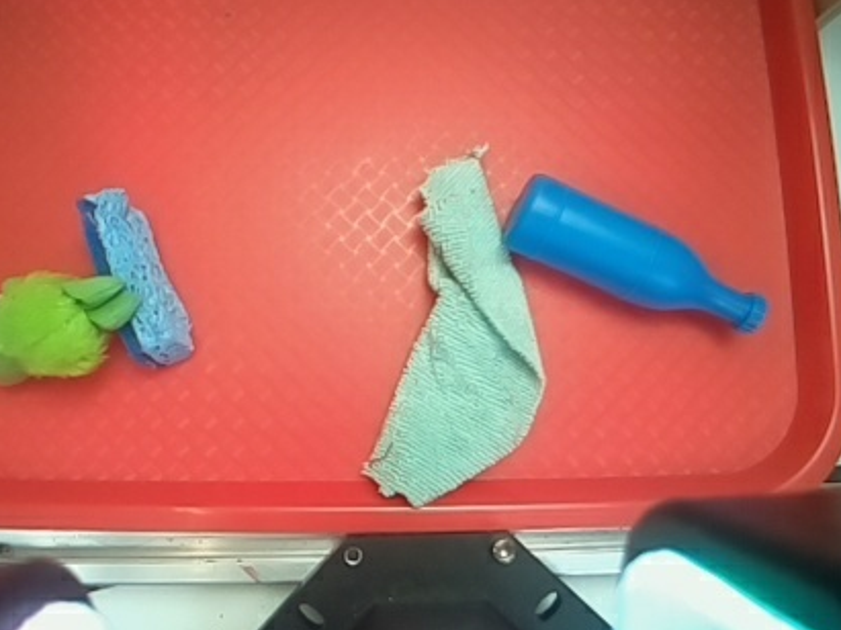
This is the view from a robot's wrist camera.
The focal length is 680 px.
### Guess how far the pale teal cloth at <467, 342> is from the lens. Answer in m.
Around 0.277 meters.

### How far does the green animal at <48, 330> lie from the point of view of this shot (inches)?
Around 9.7 inches.

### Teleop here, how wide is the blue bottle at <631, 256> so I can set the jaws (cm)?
Around 3.2 centimeters.

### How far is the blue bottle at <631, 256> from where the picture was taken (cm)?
Around 26.8 centimeters.

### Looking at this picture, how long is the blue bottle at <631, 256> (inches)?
Around 4.6 inches.

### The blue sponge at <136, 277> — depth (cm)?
Around 25.9 centimeters.

